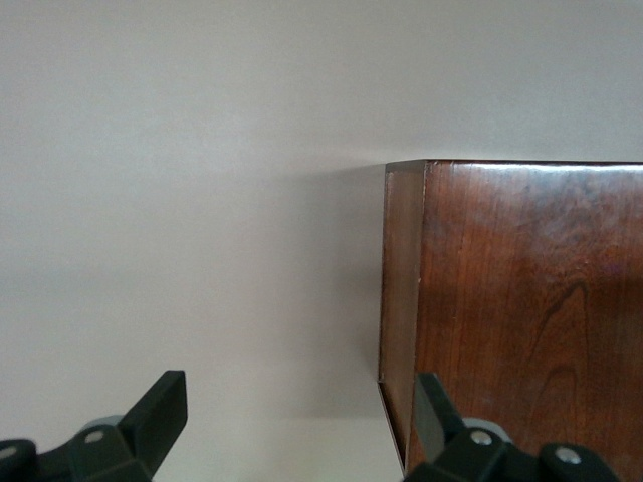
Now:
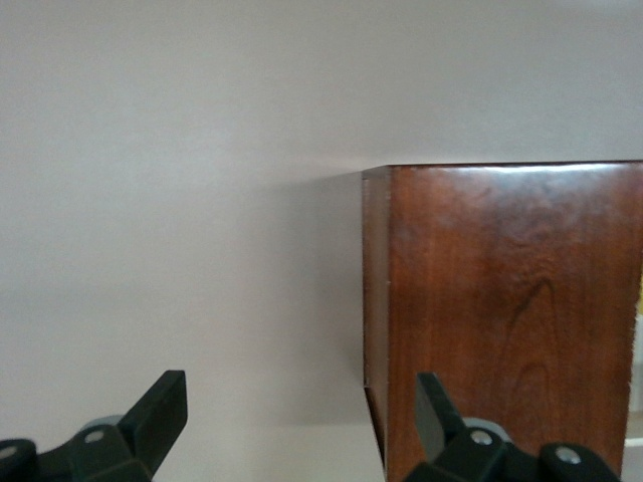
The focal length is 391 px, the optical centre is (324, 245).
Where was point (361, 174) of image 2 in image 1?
[385, 166]
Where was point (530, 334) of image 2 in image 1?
[561, 337]
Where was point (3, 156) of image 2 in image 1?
[19, 135]
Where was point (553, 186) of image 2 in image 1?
[593, 186]
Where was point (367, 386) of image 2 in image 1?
[381, 381]
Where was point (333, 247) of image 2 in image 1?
[353, 240]
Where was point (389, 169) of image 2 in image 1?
[426, 163]
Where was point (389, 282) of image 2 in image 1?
[420, 279]
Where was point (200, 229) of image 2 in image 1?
[218, 217]
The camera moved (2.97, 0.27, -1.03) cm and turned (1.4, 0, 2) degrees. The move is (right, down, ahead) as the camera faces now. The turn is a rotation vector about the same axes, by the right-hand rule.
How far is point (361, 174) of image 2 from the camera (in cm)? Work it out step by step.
Match in image 1: (385, 166)
Lens distortion: small
With the camera's turn undone = (385, 166) rotated by (-1.4, 0, -2) degrees = (382, 174)
Shift in x = 382 - 361 = 21 px
Pixels from centre = 382 - 324 = 58 px
Depth = (focal length × move right - pixels from centre × move ahead) / shift = (391 × 2.97 - 58 × (-1.03)) / 21 = (1161.27 - (-59.74)) / 21 = 1221.01 / 21 = 58.1 cm
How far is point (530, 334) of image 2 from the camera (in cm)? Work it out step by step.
Match in image 1: (561, 337)
Lens distortion: small
With the camera's turn undone = (561, 337) rotated by (-1.4, 0, -2) degrees = (566, 339)
Shift in x = 566 - 530 = 36 px
Pixels from centre = 566 - 324 = 242 px
Depth = (focal length × move right - pixels from centre × move ahead) / shift = (391 × 2.97 - 242 × (-1.03)) / 36 = (1161.27 - (-249.26)) / 36 = 1410.53 / 36 = 39.2 cm
